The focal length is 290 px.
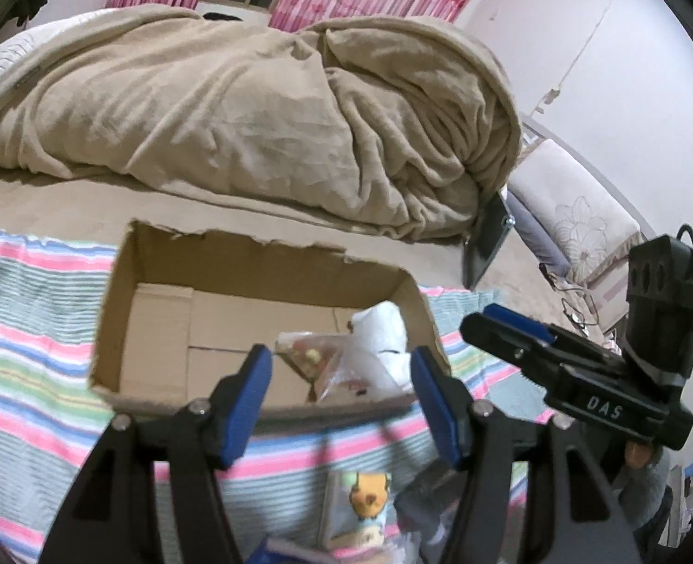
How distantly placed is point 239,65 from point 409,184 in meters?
0.338

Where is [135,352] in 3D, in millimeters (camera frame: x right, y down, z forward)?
(-156, 53, 164)

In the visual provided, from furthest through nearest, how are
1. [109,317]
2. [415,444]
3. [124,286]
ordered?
[415,444]
[124,286]
[109,317]

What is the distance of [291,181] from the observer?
36.7 centimetres

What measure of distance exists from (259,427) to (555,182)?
1.472 m

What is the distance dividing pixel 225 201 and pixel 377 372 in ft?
0.985

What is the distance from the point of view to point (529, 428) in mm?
68

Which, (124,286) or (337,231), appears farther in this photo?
(337,231)

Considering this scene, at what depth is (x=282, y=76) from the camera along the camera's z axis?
0.335 m

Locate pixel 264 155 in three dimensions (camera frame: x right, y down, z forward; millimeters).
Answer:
(-105, -164, 332)

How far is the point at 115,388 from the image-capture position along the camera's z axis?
13.3 centimetres

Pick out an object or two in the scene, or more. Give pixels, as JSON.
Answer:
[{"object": "striped cloth", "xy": [29, 351]}]

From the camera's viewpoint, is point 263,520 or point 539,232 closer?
point 263,520

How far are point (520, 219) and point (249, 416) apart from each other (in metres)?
1.334

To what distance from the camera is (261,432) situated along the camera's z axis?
0.183 m

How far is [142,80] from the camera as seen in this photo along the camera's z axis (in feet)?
0.725

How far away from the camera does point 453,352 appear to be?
1.092ft

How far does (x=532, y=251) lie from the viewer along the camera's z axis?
99.7cm
